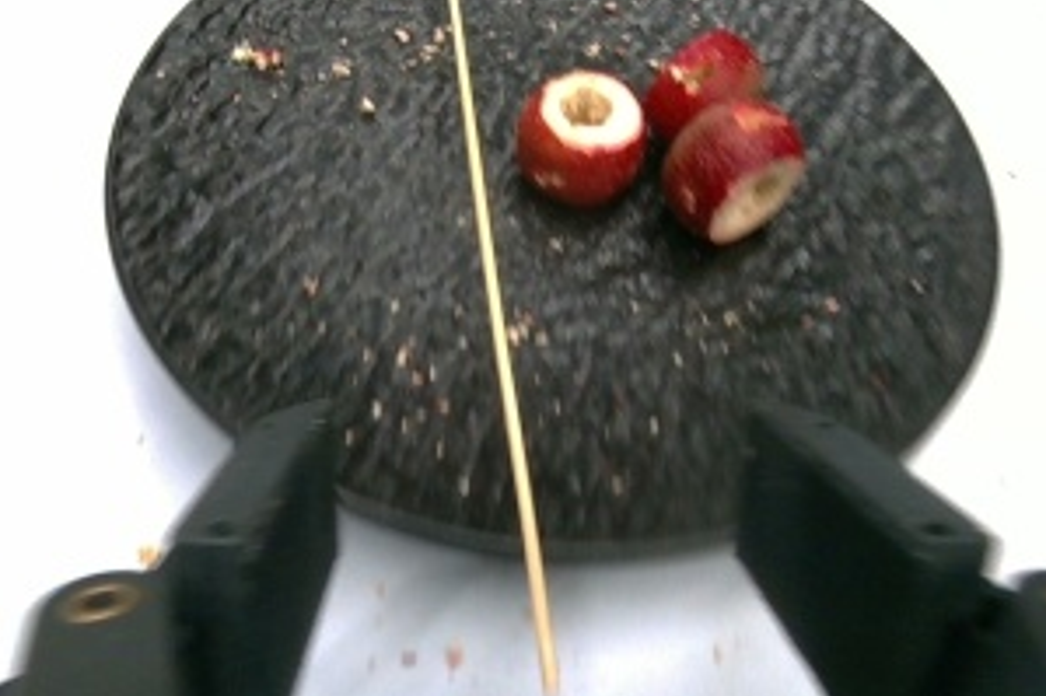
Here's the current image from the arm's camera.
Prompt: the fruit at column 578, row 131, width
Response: 0.029 m

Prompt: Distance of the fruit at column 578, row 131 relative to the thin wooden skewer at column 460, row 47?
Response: 0.057 m

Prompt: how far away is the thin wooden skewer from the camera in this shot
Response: 0.209 m

